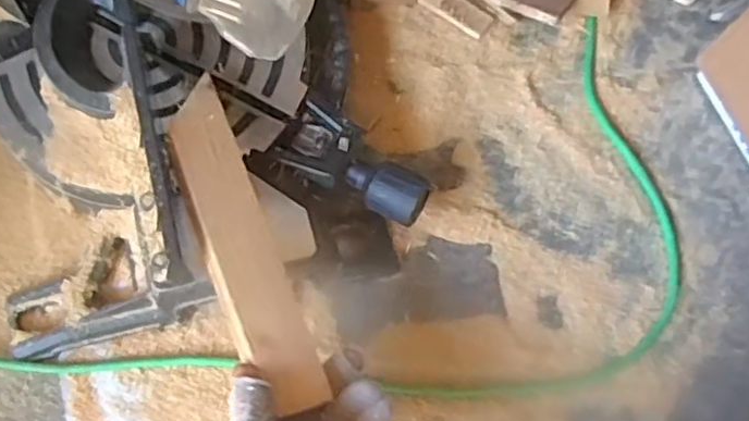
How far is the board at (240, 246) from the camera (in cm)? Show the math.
Opposite edges: (183, 105), (301, 413)
Actual size ~ 23.5 cm
Size in pixels = sqrt((301 - 183)**2 + (413 - 105)**2) = 330 px
Focal length ~ 710 px
Distance from the camera = focal length * actual size / size in pixels = 710 * 23.5 / 330 = 50.6 cm
